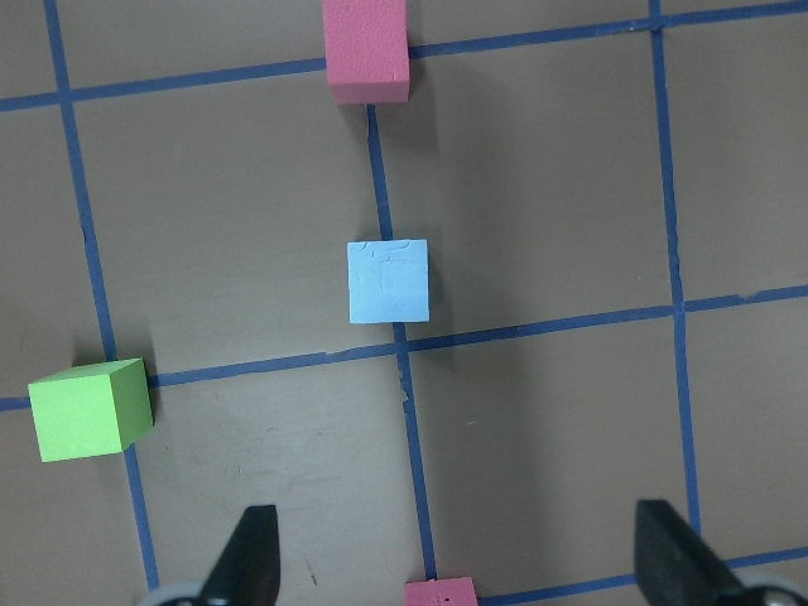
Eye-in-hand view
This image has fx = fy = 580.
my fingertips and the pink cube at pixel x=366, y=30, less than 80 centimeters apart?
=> Yep
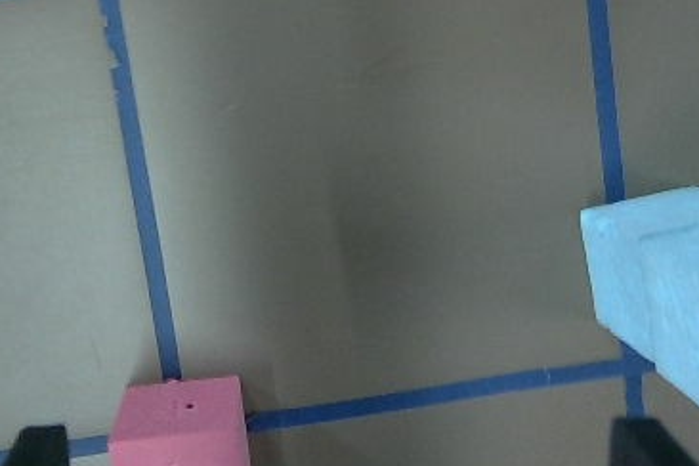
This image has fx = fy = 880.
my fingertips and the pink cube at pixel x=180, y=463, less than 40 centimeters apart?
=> Yep
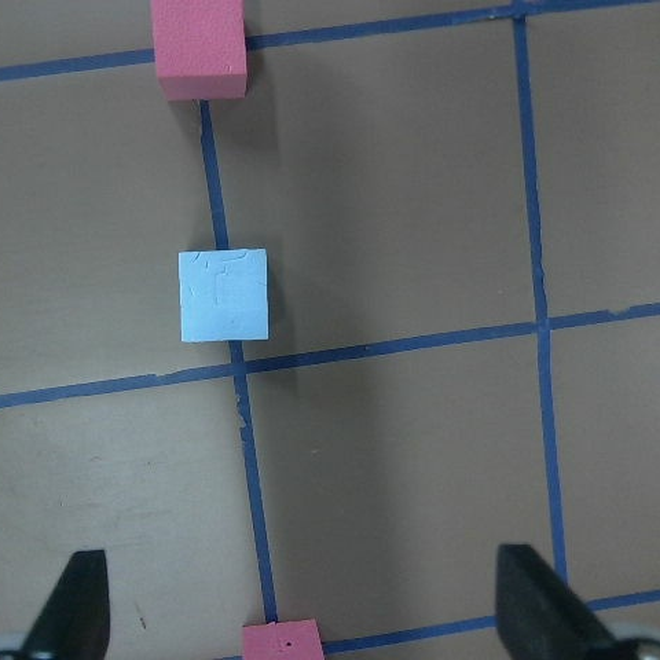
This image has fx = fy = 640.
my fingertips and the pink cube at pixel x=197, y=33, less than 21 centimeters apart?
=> Nope
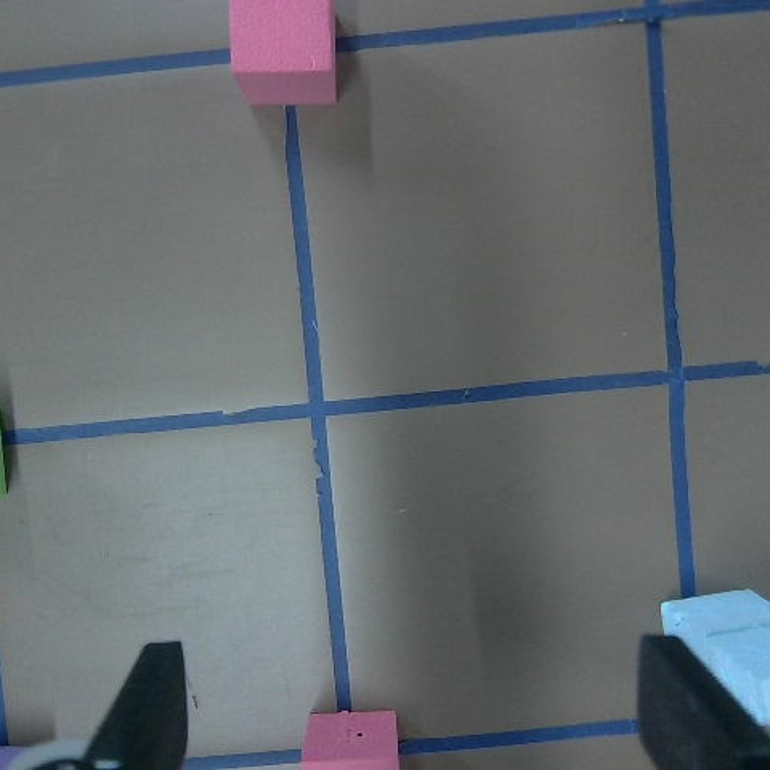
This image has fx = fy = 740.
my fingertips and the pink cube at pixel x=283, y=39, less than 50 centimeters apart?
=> Yep
